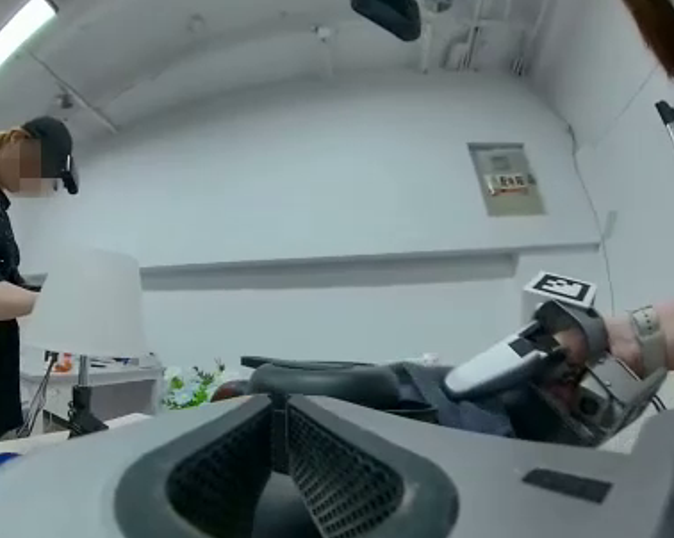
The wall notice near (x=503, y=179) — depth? 1.75 m.
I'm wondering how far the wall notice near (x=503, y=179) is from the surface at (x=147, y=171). 2.92 m.
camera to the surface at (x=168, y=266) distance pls 1.77 m.
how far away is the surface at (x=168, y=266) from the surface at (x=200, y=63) 1.80 m.
